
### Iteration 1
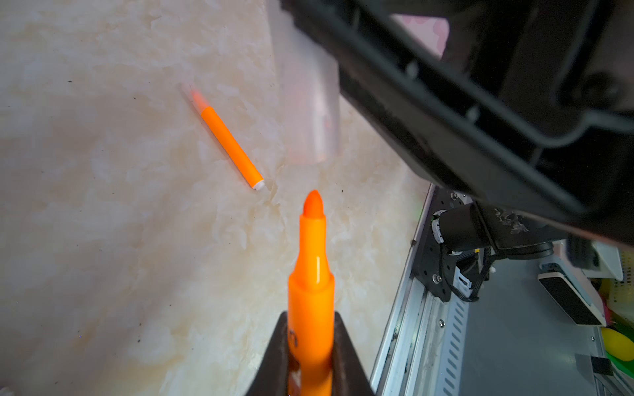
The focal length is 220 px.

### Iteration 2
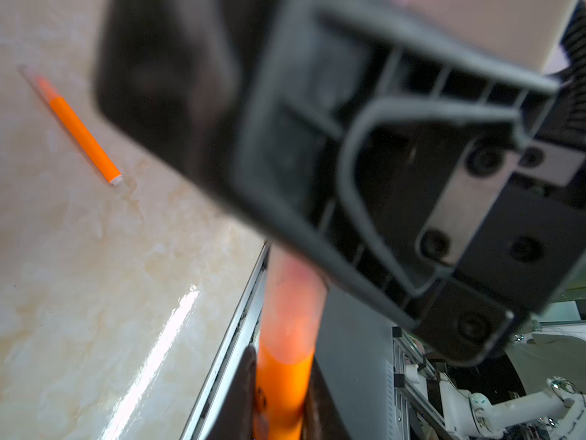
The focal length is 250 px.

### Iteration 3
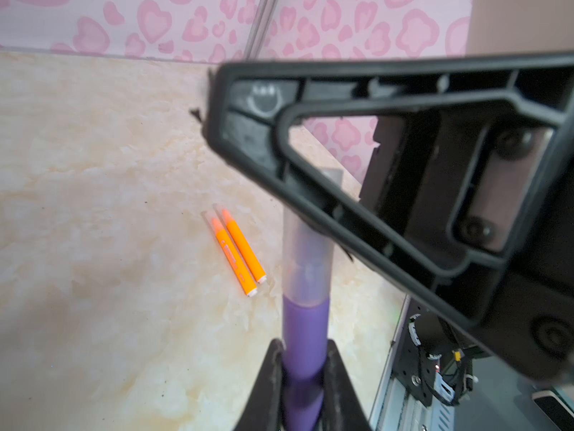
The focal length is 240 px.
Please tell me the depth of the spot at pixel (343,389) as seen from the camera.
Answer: Around 2.5 inches
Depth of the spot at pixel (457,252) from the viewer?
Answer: Around 2.3 inches
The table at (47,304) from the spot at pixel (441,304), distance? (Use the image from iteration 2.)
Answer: Around 11.5 inches
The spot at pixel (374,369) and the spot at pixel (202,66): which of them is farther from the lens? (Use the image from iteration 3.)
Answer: The spot at pixel (202,66)
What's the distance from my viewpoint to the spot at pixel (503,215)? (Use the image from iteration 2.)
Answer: Around 2.8 inches
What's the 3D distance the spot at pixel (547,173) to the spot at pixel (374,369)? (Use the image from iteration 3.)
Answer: Around 15.0 inches
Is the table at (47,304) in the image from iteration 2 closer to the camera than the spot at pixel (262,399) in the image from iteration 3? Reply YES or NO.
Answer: NO
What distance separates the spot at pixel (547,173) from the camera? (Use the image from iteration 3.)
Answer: Around 2.1 inches
